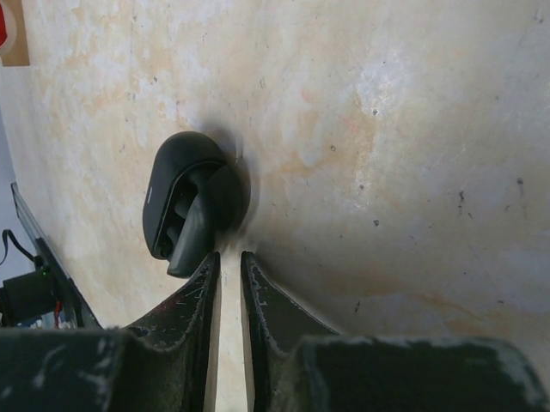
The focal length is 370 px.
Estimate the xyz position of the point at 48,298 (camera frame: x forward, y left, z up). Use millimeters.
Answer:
(479, 310, -126)

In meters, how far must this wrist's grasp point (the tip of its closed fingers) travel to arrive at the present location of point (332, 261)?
0.046

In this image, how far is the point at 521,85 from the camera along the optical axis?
0.241 ft

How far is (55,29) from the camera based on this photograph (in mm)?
267

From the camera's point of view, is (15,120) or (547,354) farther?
(15,120)

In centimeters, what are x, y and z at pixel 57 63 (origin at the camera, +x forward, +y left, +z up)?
(28.5, 17.6, 11.6)

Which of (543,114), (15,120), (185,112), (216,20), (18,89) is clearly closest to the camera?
(543,114)

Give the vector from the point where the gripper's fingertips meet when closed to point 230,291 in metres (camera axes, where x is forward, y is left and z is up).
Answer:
(0.021, 0.003, -0.017)

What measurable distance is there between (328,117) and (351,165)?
1.5cm

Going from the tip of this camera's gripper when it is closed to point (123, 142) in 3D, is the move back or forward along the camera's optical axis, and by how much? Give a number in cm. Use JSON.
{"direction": "forward", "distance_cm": 7.3}

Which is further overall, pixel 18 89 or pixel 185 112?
pixel 18 89

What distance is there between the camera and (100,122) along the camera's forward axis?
9.52 inches

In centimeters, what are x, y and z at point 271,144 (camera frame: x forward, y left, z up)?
(12.6, 0.2, 2.1)

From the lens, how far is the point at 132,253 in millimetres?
255

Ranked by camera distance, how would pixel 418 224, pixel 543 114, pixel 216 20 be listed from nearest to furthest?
pixel 543 114, pixel 418 224, pixel 216 20

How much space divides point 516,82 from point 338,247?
0.200 feet

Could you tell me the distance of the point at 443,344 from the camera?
0.035 m

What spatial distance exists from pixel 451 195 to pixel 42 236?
2.028 feet

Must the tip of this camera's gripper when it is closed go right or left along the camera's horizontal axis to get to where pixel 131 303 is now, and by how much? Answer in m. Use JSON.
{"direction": "left", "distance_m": 0.098}

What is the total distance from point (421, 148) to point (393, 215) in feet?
0.062

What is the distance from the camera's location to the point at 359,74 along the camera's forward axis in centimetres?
9.7

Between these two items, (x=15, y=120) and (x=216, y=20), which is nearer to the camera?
(x=216, y=20)

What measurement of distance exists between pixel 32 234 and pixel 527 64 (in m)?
0.717

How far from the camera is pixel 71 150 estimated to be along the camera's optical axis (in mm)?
310

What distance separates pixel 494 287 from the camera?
0.085m

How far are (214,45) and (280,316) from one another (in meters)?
0.101

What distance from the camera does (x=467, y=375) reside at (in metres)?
0.034
